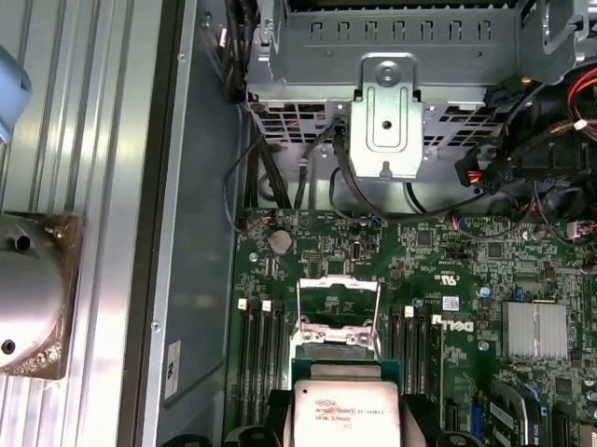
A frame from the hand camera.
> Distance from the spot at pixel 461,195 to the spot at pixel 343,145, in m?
Approximately 0.137m.
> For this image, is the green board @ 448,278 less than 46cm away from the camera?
yes
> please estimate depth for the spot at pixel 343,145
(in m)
About 0.259m from the camera.
